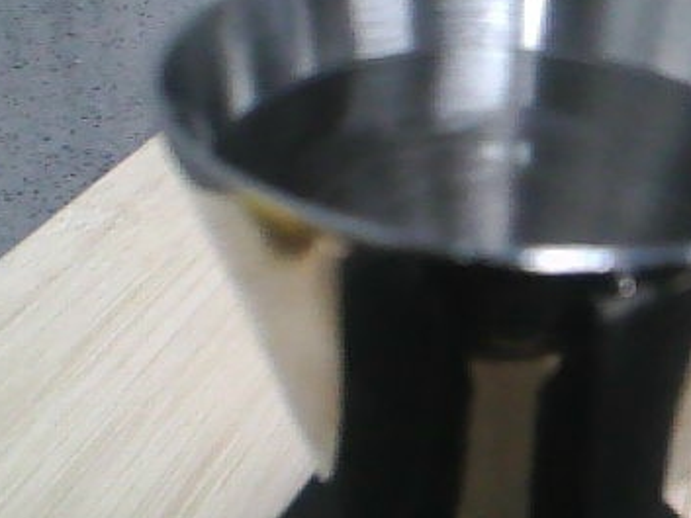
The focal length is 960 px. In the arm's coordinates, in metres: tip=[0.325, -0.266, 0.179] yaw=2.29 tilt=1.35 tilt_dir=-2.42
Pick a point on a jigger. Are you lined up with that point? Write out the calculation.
Jigger: at (523, 196)
Spot straight below the gripper: below the image
Error right in the image ≈ 0.004 m
Error up in the image ≈ 0.012 m
Image right, in the arm's axes = (cos(yaw), sin(yaw)) = (cos(2.29), sin(2.29)) = (-0.659, 0.752)
Image up, in the arm's axes = (-sin(yaw), cos(yaw)) = (-0.752, -0.659)
Move = error right * image right + error up * image up = 0.004 * (-0.659, 0.752) + 0.012 * (-0.752, -0.659) = (-0.012, -0.005) m
Goal = tip + move = (0.325, -0.266) + (-0.012, -0.005) = (0.313, -0.271) m
Distance to move = sqrt((-0.012)^2 + (-0.005)^2) = 0.013 m
Lined up (within 0.02 m)? 0.013 < 0.02, so yes
